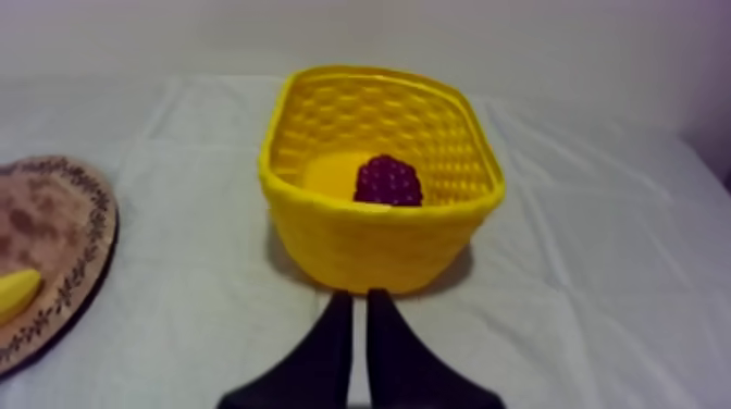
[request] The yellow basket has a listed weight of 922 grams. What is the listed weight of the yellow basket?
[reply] 922 grams
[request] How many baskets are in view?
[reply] There is one basket.
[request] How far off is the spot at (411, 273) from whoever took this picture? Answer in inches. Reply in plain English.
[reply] Approximately 12.4 in.
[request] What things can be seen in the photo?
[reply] There is a yellow basket, a dark purple berry-like object, part of a round brown plate or board with a yellow object on it, a pale cloth and a black gripper.
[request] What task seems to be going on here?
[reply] The gripper seems to be moving items between the round plate or board and the container.
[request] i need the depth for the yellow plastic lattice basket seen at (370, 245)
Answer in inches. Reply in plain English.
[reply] Somewhere near 11.1 in.
